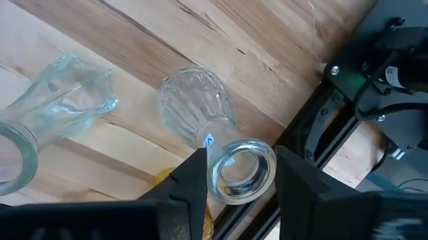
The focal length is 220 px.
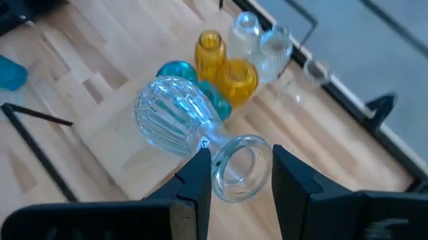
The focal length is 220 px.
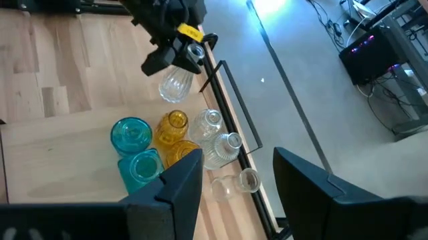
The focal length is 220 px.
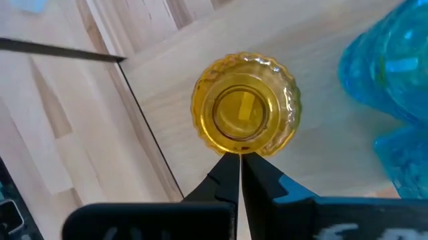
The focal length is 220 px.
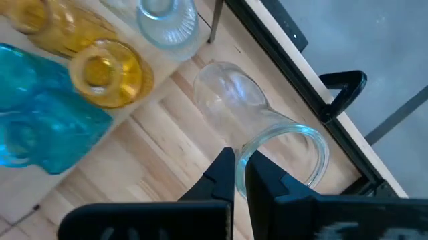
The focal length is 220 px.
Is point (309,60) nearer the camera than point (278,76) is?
no
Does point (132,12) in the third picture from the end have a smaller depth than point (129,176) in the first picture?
no
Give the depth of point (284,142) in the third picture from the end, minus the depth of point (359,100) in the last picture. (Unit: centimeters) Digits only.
54.2
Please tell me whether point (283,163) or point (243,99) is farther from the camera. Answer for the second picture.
point (243,99)
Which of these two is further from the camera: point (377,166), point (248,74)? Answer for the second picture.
point (377,166)
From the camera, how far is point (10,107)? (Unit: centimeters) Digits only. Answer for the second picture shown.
28.5
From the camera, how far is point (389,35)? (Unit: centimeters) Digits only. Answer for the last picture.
120.3
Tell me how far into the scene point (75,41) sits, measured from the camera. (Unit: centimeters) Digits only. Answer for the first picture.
18.6
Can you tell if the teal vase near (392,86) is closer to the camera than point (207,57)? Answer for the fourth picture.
yes
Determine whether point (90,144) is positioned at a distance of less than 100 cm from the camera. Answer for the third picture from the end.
yes
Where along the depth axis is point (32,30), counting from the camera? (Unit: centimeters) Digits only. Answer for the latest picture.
18.2
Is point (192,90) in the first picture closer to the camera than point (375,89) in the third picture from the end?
yes
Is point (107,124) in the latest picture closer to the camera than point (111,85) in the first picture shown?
no
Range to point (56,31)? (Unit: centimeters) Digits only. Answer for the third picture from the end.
53.0
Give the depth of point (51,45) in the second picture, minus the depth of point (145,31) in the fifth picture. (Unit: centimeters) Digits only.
29.2
